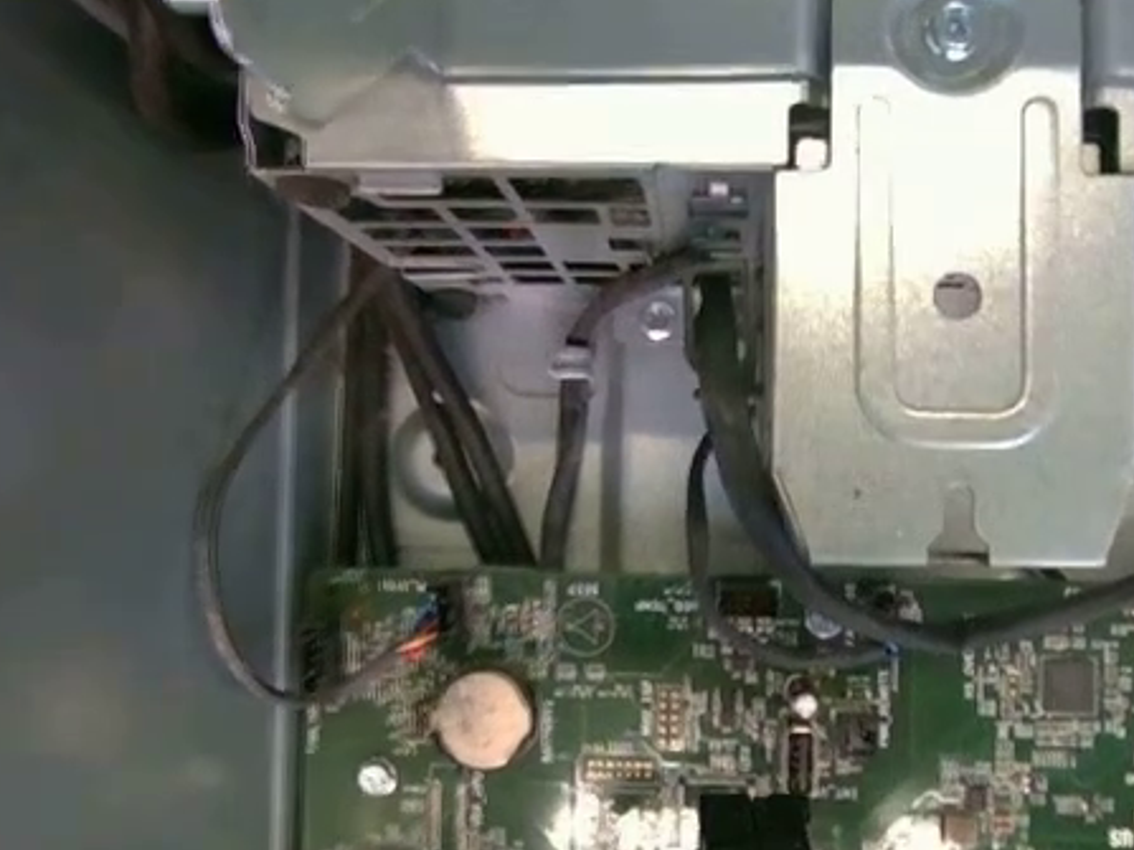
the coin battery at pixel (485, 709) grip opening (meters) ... 0.02
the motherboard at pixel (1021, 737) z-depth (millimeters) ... 211
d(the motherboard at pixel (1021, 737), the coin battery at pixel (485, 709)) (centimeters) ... 11
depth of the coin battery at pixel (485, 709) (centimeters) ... 21
